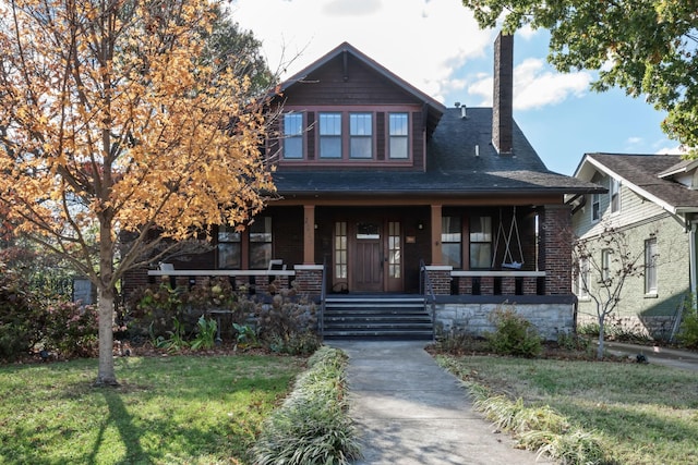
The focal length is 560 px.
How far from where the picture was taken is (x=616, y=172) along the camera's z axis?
17359mm

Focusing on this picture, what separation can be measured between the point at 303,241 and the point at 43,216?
8301mm

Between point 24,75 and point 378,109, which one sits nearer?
point 24,75

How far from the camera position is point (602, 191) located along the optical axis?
13133 millimetres

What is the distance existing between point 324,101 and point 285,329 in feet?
21.9

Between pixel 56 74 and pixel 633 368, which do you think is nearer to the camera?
pixel 56 74

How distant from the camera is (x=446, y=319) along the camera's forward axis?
41.8 feet

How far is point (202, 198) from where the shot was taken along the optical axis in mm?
6520

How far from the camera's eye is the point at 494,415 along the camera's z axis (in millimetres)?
5508

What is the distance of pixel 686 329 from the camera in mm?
13648

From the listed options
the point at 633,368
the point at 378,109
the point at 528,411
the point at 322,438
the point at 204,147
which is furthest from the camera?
the point at 378,109

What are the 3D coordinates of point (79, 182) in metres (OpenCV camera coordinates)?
(-3.34, -0.62, 6.94)

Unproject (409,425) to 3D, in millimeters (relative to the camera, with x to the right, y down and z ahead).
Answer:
(578, 1843, 5355)

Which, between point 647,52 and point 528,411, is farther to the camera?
point 647,52

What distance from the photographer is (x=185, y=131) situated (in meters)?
6.42

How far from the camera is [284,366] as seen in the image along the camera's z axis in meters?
8.73

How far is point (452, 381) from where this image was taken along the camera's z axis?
291 inches

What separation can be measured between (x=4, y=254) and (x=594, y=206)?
18251 millimetres

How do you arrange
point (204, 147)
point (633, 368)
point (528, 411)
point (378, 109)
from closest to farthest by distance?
point (528, 411)
point (204, 147)
point (633, 368)
point (378, 109)

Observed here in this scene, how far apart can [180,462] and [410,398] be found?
288 cm

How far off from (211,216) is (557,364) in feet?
20.7

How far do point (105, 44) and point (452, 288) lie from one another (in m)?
9.17

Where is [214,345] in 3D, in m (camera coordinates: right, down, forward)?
(-2.61, 2.20, 10.88)
